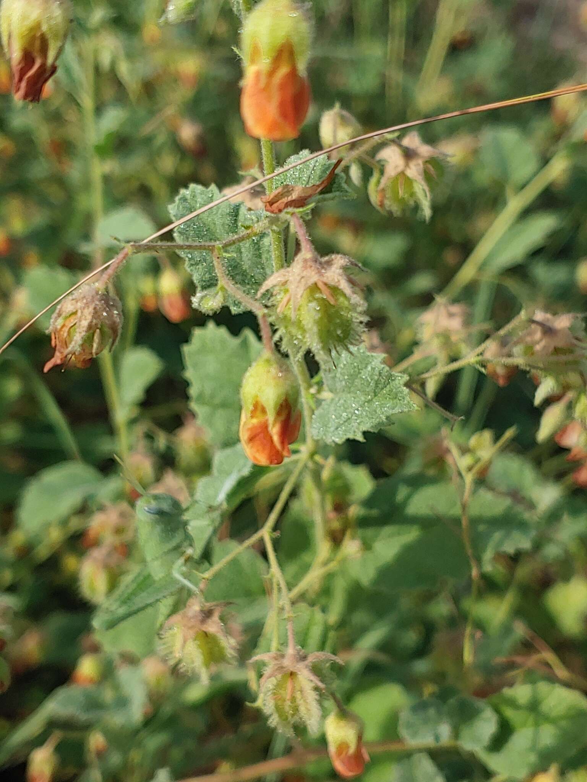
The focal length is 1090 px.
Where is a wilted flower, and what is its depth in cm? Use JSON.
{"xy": [318, 303], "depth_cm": 10.8}
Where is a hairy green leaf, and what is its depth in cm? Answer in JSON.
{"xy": [218, 230], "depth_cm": 12.7}
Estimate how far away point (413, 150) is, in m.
0.132
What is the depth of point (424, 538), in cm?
15.3
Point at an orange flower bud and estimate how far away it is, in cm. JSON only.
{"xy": [269, 411], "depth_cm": 11.4}
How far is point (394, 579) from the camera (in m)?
0.152
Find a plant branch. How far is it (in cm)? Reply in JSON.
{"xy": [267, 523], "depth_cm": 13.5}
